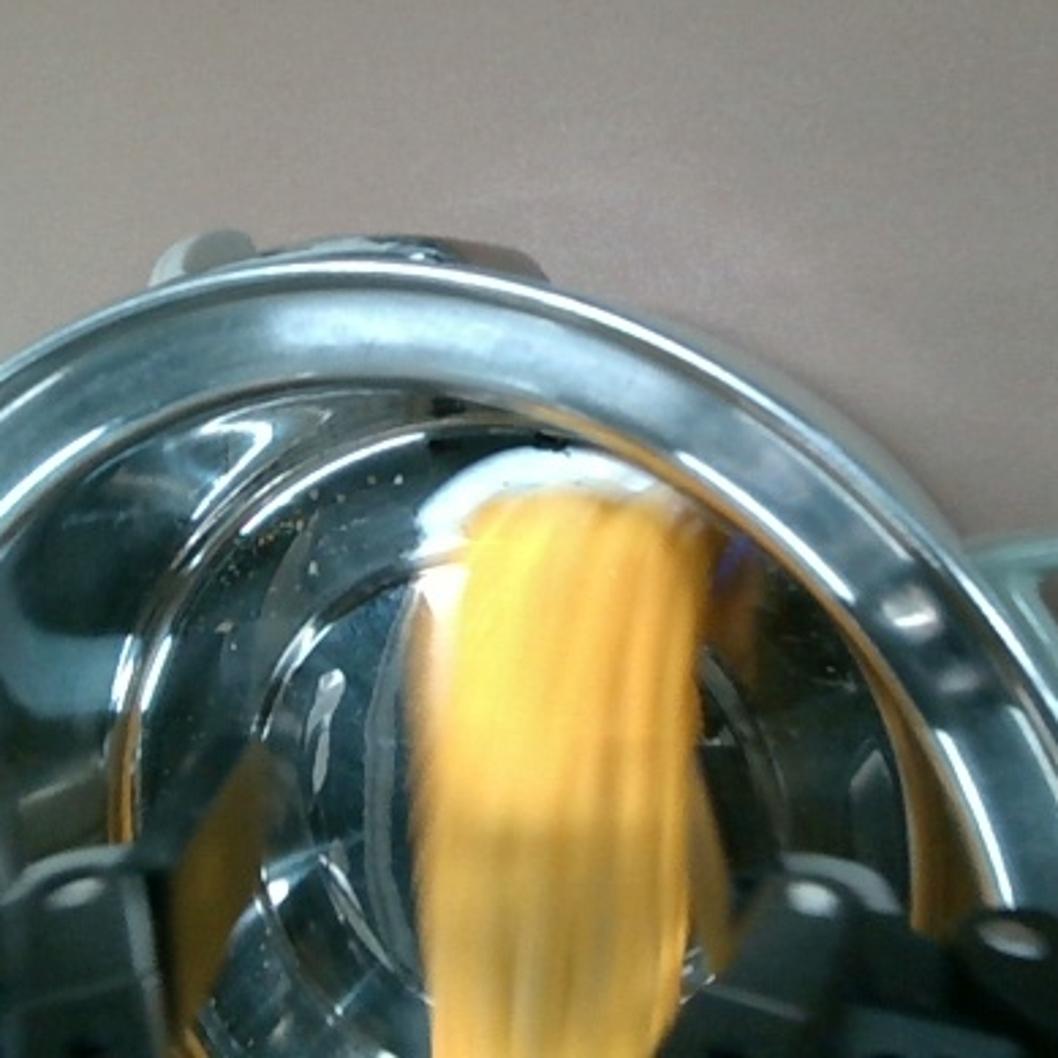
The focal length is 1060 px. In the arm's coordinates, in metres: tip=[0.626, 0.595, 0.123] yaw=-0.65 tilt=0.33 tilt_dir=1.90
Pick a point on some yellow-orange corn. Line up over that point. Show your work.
Yellow-orange corn: at (558, 762)
Where the gripper would land: (487, 787)
Error right in the picture: about 0.012 m
Error up in the picture: about 0.004 m
Picture right, in the arm's axes = (cos(yaw), sin(yaw)) = (cos(-0.65), sin(-0.65)) = (0.796, -0.605)
Picture up, in the arm's axes = (-sin(yaw), cos(yaw)) = (0.605, 0.796)
Move = error right * picture right + error up * picture up = 0.012 * (0.796, -0.605) + 0.004 * (0.605, 0.796) = (0.012, -0.004) m
Target = tip + move = (0.626, 0.595) + (0.012, -0.004) = (0.638, 0.591) m
Distance to move = sqrt(0.012^2 + (-0.004)^2) = 0.013 m
Lined up already (within 0.02 m)? 0.013 < 0.02, so yes
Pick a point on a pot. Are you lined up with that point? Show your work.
Pot: at (493, 311)
Where the gripper would land: (487, 787)
Error right in the picture: about 0.007 m
Error up in the picture: about 0.074 m
Picture right, in the arm's axes = (cos(yaw), sin(yaw)) = (cos(-0.65), sin(-0.65)) = (0.796, -0.605)
Picture up, in the arm's axes = (-sin(yaw), cos(yaw)) = (0.605, 0.796)
Move = error right * picture right + error up * picture up = 0.007 * (0.796, -0.605) + 0.074 * (0.605, 0.796) = (0.050, 0.055) m
Target = tip + move = (0.626, 0.595) + (0.050, 0.055) = (0.676, 0.650) m
Distance to move = sqrt(0.050^2 + 0.055^2) = 0.074 m
Lined up (within 0.02 m)? 0.074 >= 0.02, so no
